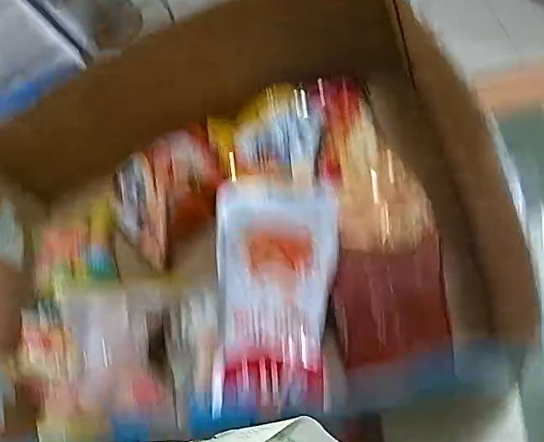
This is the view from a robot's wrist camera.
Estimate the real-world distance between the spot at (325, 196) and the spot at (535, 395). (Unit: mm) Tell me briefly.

166 mm

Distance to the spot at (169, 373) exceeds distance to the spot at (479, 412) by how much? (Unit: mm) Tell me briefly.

About 41 mm further away.

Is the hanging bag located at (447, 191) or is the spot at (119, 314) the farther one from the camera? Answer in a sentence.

I can't see the hanging bag here.

